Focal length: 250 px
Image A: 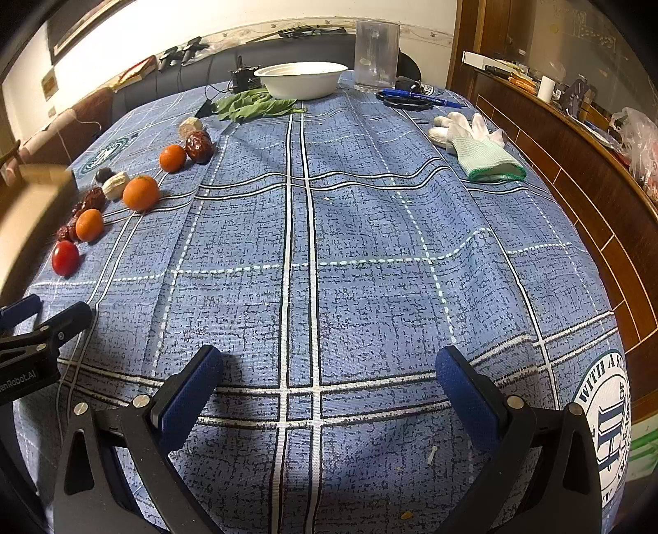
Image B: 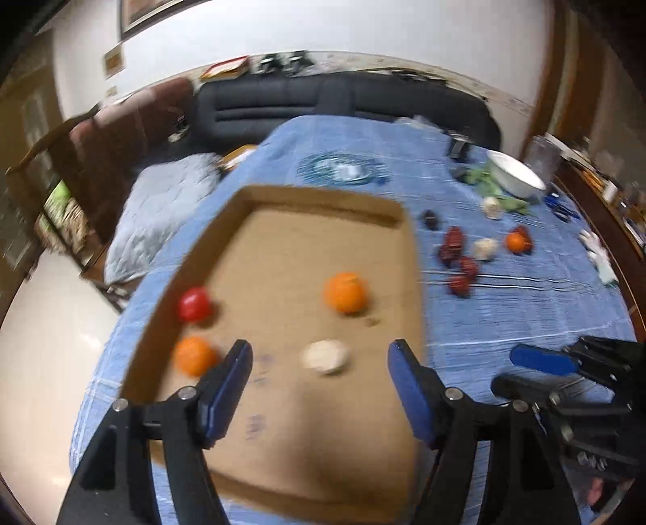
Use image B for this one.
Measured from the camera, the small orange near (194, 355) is 0.16 meters away.
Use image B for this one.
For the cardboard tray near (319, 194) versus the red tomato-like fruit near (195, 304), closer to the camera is the red tomato-like fruit.
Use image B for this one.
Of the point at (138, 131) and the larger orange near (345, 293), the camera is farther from the point at (138, 131).
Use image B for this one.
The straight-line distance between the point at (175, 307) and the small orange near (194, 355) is 0.06 meters.
